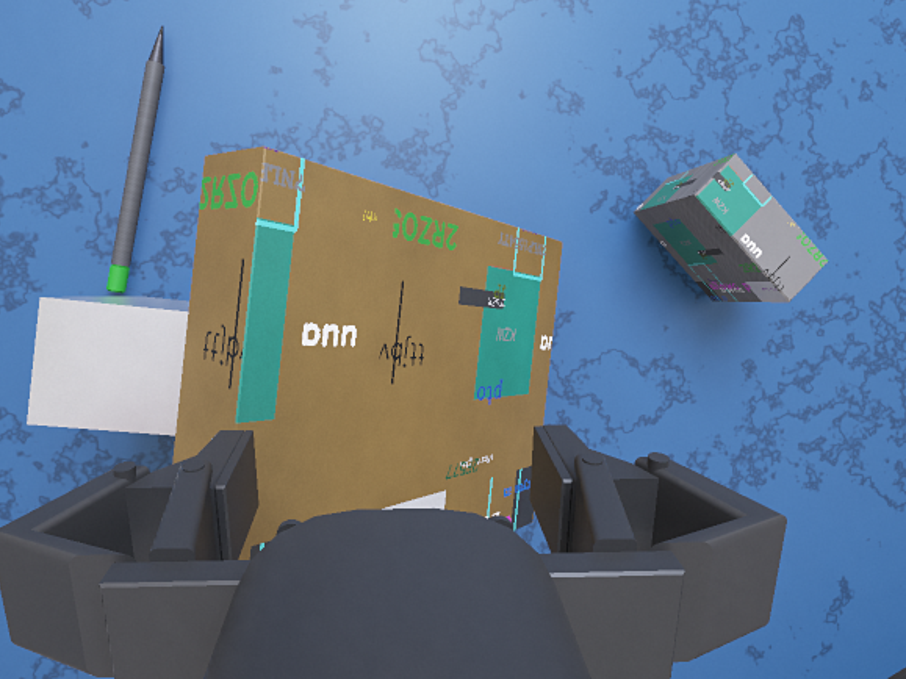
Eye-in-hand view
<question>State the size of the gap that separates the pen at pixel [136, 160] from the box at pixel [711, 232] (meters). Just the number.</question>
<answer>0.276</answer>
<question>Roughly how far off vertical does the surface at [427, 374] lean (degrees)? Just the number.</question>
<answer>48</answer>
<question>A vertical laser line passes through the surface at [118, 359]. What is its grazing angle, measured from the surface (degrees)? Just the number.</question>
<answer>90</answer>
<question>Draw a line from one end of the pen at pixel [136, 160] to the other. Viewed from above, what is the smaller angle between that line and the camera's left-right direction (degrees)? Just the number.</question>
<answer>80</answer>
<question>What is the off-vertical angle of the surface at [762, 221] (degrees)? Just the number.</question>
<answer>90</answer>
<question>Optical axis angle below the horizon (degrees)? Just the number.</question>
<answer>78</answer>
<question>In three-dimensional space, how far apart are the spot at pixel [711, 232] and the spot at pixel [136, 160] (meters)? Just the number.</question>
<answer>0.302</answer>
